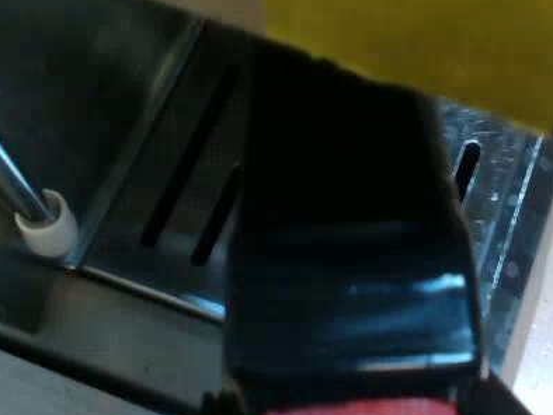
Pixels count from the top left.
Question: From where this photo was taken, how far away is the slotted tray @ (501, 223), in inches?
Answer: about 9.7 in

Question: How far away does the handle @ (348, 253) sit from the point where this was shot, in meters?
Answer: about 0.086 m

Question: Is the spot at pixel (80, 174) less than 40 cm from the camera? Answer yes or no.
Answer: yes

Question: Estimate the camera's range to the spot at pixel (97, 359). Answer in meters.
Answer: about 0.239 m

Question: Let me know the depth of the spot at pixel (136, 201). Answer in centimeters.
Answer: about 25.3 cm

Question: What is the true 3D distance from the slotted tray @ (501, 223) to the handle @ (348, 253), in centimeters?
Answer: about 17.2 cm

